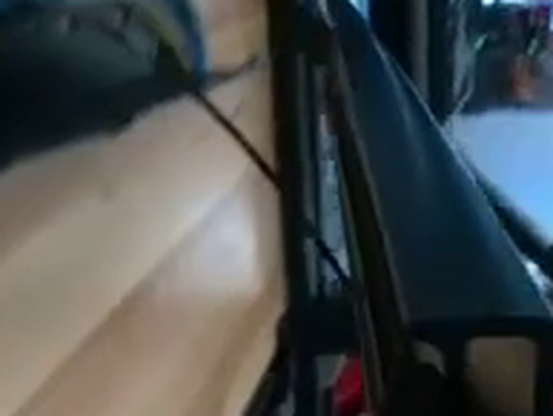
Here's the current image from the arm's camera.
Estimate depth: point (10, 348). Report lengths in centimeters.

30.7cm

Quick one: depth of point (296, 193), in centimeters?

66.8cm

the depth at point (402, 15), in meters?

0.977m

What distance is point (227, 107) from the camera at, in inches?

21.3in

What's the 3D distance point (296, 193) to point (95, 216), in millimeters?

309mm

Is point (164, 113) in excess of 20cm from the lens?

Yes

